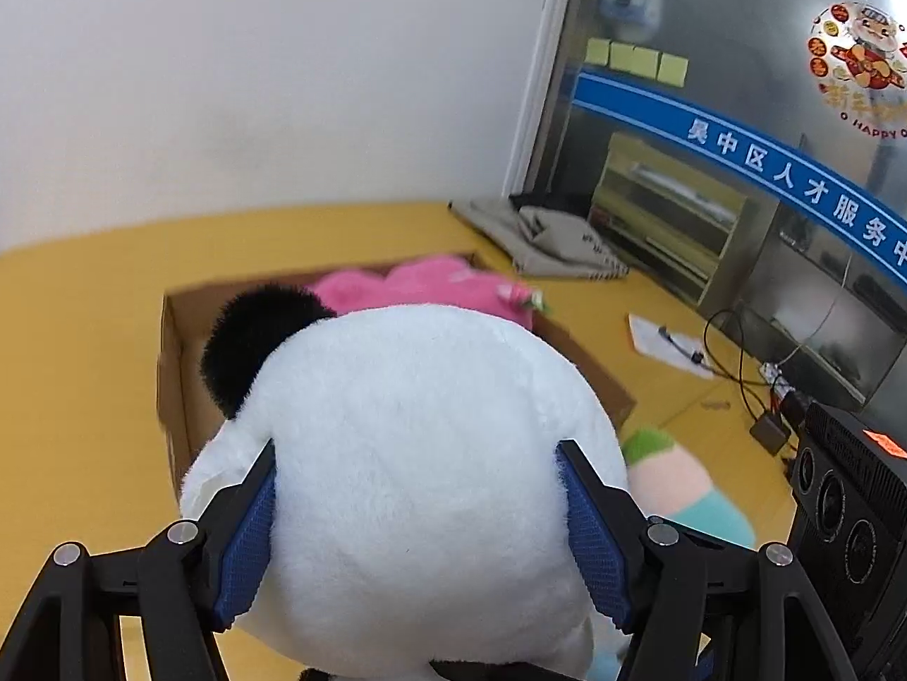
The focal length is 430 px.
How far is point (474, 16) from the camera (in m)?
0.837
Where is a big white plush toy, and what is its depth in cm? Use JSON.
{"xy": [421, 480], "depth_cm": 9.3}
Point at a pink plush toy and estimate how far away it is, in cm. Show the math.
Location: (428, 282)
Edges: (320, 278), (541, 296)
Apparent span = sqrt((541 - 320)^2 + (296 - 278)^2) = 222 px
True span ≈ 25.7 cm
Distance from the camera = focal length * true span / apparent span = 430 * 25.7 / 222 = 49.8 cm
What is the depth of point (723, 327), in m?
0.837
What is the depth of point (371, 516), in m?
0.089
